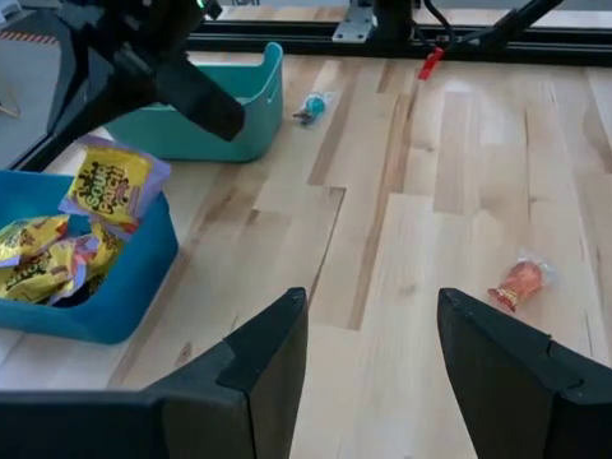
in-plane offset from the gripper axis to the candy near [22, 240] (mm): left 271 and down 66
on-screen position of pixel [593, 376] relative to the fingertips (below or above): below
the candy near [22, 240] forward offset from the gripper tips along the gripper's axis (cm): 21.8
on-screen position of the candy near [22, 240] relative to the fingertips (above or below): above
